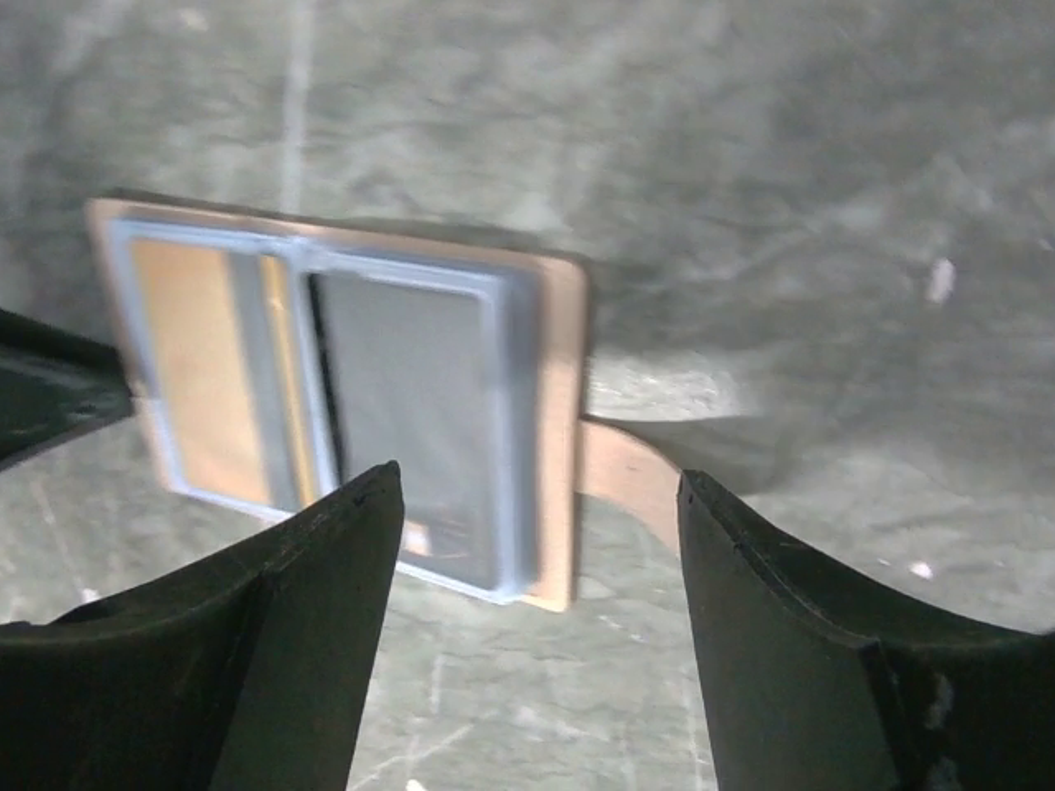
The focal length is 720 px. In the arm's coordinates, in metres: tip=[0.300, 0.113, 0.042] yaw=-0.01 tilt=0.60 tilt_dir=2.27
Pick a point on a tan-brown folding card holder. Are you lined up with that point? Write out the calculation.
Tan-brown folding card holder: pixel (338, 350)
Spot straight below the gripper: (601, 411)
Gap right in the picture: about -0.075 m
Gap up in the picture: about 0.008 m
Picture right, in the arm's axes = (cos(yaw), sin(yaw)) = (cos(-0.01), sin(-0.01)) = (1.000, -0.010)
Picture up, in the arm's axes = (-sin(yaw), cos(yaw)) = (0.010, 1.000)
Move = gap right * picture right + gap up * picture up = -0.075 * (1.000, -0.010) + 0.008 * (0.010, 1.000) = (-0.075, 0.009) m
Goal = tip + move = (0.300, 0.113) + (-0.075, 0.009) = (0.225, 0.122) m
Distance to move = sqrt((-0.075)^2 + 0.009^2) = 0.076 m
Lined up (within 0.02 m)? 0.076 >= 0.02, so no
